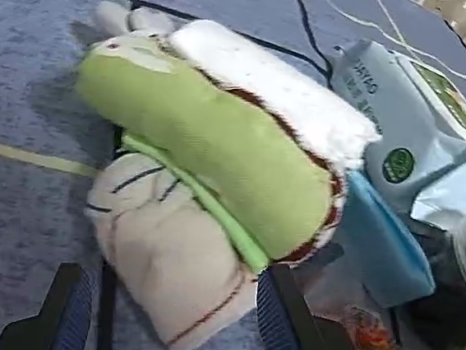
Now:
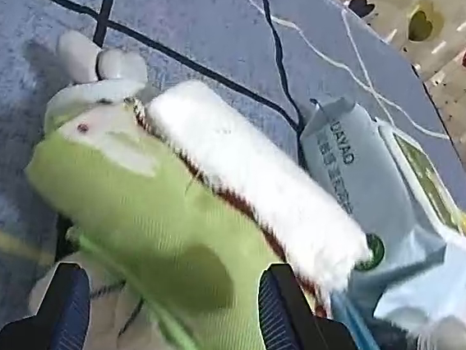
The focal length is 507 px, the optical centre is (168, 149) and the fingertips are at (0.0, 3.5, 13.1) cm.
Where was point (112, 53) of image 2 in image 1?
[138, 12]
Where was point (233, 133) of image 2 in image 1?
[241, 51]
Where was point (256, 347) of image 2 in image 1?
[278, 211]
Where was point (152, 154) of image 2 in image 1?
[170, 62]
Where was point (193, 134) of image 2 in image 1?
[207, 53]
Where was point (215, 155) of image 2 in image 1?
[227, 66]
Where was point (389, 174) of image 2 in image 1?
[409, 94]
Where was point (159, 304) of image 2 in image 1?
[192, 178]
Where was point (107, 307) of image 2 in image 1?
[148, 185]
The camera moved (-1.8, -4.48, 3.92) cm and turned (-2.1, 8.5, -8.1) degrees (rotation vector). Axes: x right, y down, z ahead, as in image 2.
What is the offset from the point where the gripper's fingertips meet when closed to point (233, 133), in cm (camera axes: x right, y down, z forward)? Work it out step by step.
In image 1: (241, 51)
Lens distortion: small
With the camera's turn undone = (241, 51) rotated by (2.1, -8.5, 8.1) degrees = (180, 39)
Parallax in y = 39 - 133 = -94 px
Pixels from centre = 39 - 149 = -110 px
Depth = (focal length * move down - pixels from centre * move ahead) / parallax = (507 * (-4.48) - (-110) * 3.92) / (-94) = (-2271.36 - (-431.2)) / (-94) = -1840.16 / (-94) = 19.6 cm
Right of the camera = (x - centre x) * depth / focal length = (233 - 168) * 19.6 / 507 = 2.5 cm
Down from the camera = (y - centre y) * depth / focal length = (133 - 149) * 19.6 / 507 = -0.6 cm
Offset = (right, down, depth) - fingertips = (2.5, -0.6, 19.6) - (0.0, 3.5, 13.1) = (2.5, -4.1, 6.5) cm
Is that point where the fingertips would close? no
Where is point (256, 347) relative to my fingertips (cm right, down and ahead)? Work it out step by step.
In image 1: (278, 211)
Lens distortion: too large to triangulate
Depth: about 14.2 cm
Right of the camera: about 2.6 cm
Down from the camera: about 5.9 cm
Offset = (right, down, depth) - fingertips = (2.6, 5.9, 14.2) - (0.0, 3.5, 13.1) = (2.6, 2.4, 1.1) cm
Is that point where the fingertips would close? no
